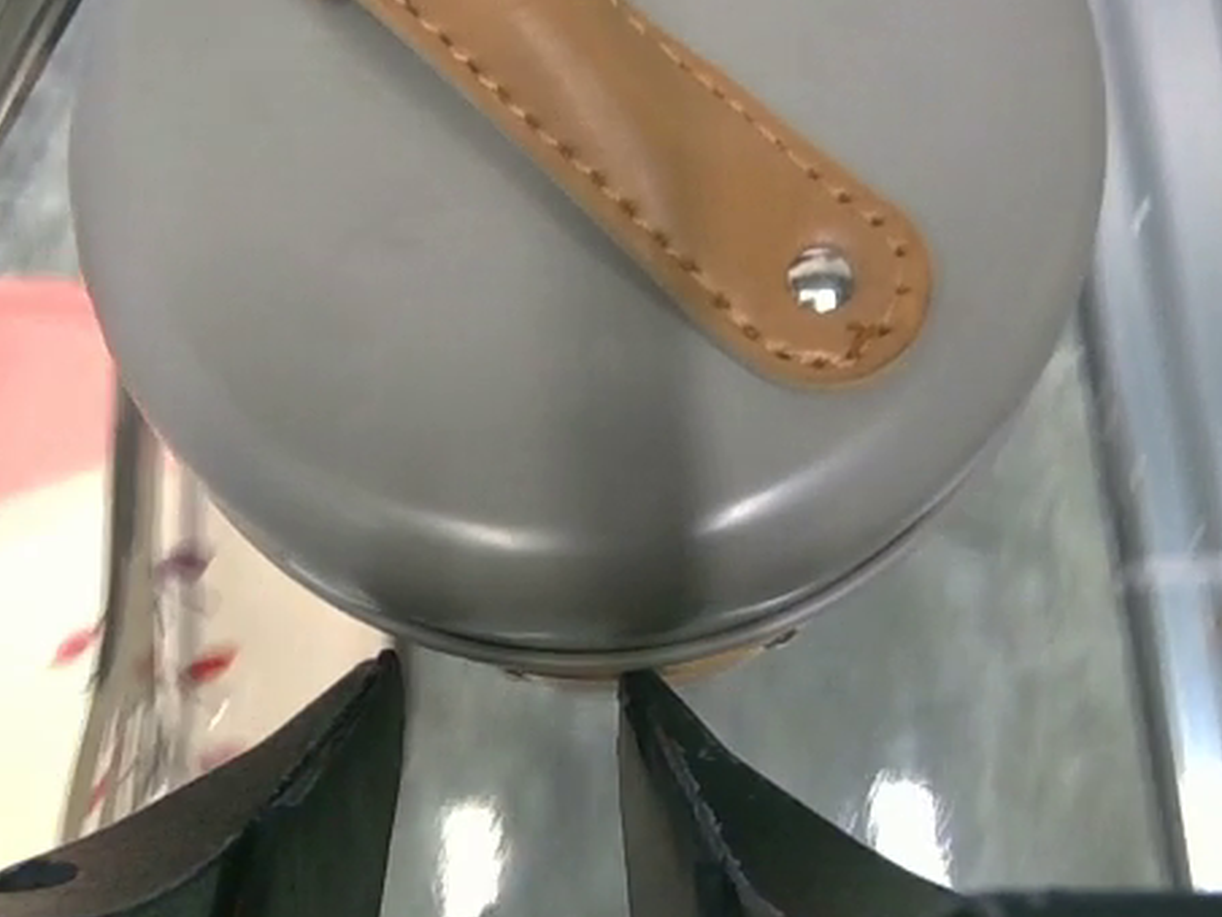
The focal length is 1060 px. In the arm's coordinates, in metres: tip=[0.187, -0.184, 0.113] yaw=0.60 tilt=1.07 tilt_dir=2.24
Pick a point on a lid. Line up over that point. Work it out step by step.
Lid: at (442, 401)
Spot straight below the gripper: (508, 689)
Gap right in the picture ~ 0.002 m
Gap up in the picture ~ 0.023 m
Picture right, in the arm's axes = (cos(yaw), sin(yaw)) = (cos(0.60), sin(0.60)) = (0.825, 0.565)
Picture up, in the arm's axes = (-sin(yaw), cos(yaw)) = (-0.565, 0.825)
Move = gap right * picture right + gap up * picture up = 0.002 * (0.825, 0.565) + 0.023 * (-0.565, 0.825) = (-0.011, 0.020) m
Goal = tip + move = (0.187, -0.184) + (-0.011, 0.020) = (0.176, -0.164) m
Length of the move = sqrt((-0.011)**2 + 0.020**2) = 0.023 m
Lined up before the move (within 0.02 m)? 0.023 >= 0.02, so no
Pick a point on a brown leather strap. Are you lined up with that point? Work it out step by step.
Brown leather strap: at (712, 193)
Spot straight below the gripper: (508, 689)
Gap right in the picture ~ 0.028 m
Gap up in the picture ~ 0.040 m
Picture right, in the arm's axes = (cos(yaw), sin(yaw)) = (cos(0.60), sin(0.60)) = (0.825, 0.565)
Picture up, in the arm's axes = (-sin(yaw), cos(yaw)) = (-0.565, 0.825)
Move = gap right * picture right + gap up * picture up = 0.028 * (0.825, 0.565) + 0.040 * (-0.565, 0.825) = (0.001, 0.049) m
Goal = tip + move = (0.187, -0.184) + (0.001, 0.049) = (0.188, -0.135) m
Length of the move = sqrt(0.001**2 + 0.049**2) = 0.049 m
Lined up (within 0.02 m)? 0.049 >= 0.02, so no
